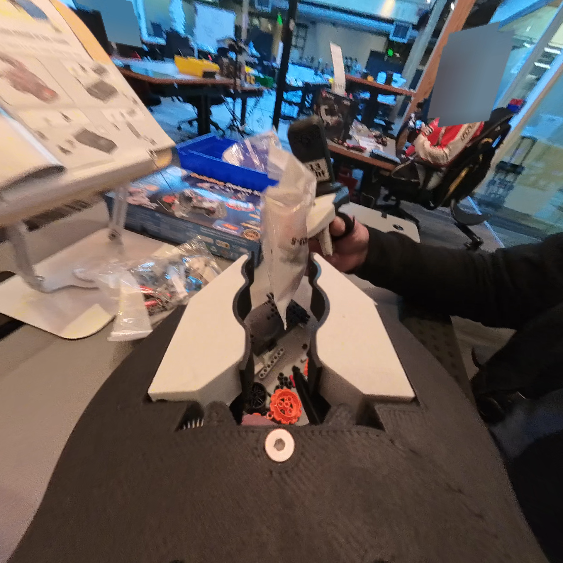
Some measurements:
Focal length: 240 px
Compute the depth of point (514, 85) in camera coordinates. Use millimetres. 3445 mm or so.
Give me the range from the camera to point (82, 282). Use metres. 0.358 m, roughly.
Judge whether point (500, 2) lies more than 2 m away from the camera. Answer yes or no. yes
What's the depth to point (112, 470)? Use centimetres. It's 4.9 cm away.
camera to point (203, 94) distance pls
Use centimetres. I'd estimate 232.8 cm.
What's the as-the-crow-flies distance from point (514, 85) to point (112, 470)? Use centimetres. They're about 563.2 cm apart.
